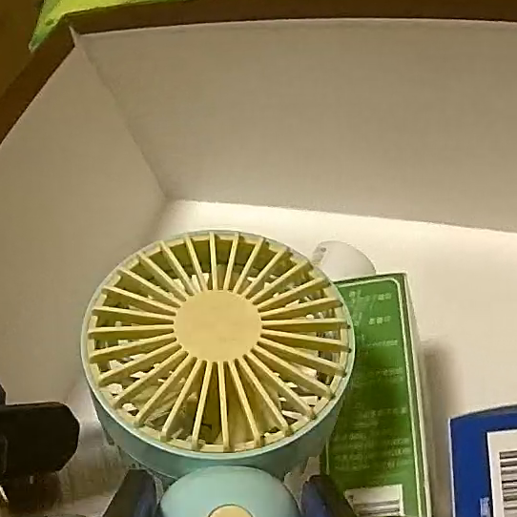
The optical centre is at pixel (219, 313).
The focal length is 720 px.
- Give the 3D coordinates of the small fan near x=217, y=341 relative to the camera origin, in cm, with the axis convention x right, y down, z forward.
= (-0.2, 0.4, 14.4)
